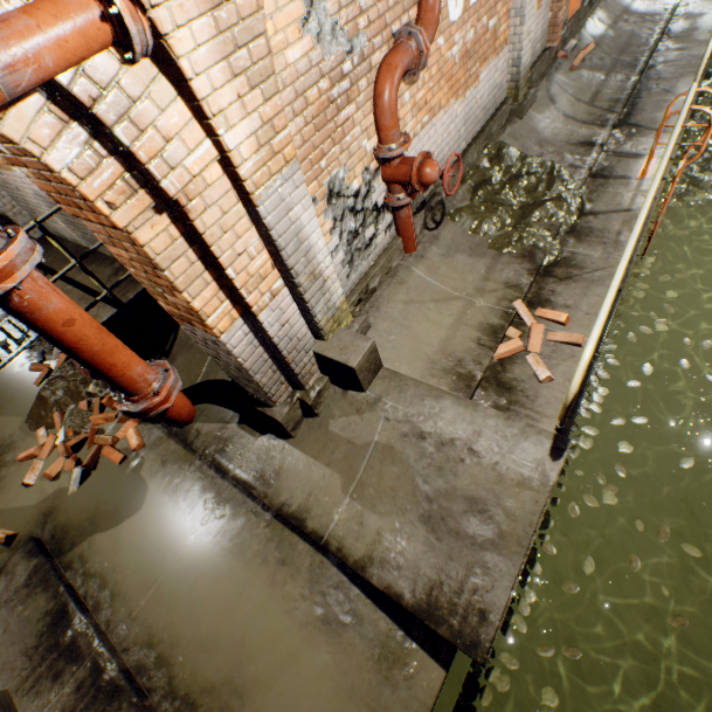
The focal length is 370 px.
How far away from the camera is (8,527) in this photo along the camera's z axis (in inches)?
172

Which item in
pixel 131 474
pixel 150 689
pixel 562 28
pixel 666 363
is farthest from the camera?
pixel 666 363

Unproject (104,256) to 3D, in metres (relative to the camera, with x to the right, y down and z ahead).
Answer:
(-3.83, -1.51, 5.68)

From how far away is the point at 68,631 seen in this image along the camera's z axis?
132 inches

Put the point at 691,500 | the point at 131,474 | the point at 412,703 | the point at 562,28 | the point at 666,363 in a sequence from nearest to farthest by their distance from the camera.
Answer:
the point at 412,703
the point at 131,474
the point at 562,28
the point at 691,500
the point at 666,363

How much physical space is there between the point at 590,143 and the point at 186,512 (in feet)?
23.4

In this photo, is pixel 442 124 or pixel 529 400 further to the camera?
pixel 442 124

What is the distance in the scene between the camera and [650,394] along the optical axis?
804 cm

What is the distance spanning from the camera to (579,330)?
3.79m

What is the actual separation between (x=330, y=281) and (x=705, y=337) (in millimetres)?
9813

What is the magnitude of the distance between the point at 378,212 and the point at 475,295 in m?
1.41

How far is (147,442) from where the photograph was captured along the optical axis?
4593 millimetres

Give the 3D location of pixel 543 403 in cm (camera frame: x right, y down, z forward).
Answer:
(171, 44, 344)

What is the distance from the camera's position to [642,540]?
6.70m

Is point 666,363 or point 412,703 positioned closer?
point 412,703

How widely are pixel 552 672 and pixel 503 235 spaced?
6.62m

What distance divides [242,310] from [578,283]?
3581mm

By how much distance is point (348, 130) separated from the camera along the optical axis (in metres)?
3.17

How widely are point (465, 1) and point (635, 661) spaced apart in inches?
366

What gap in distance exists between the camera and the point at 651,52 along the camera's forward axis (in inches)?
258

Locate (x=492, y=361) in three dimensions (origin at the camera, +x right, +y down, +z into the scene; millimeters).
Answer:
(1394, 60, 3826)

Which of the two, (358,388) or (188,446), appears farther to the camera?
(188,446)

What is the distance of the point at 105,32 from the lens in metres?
1.56
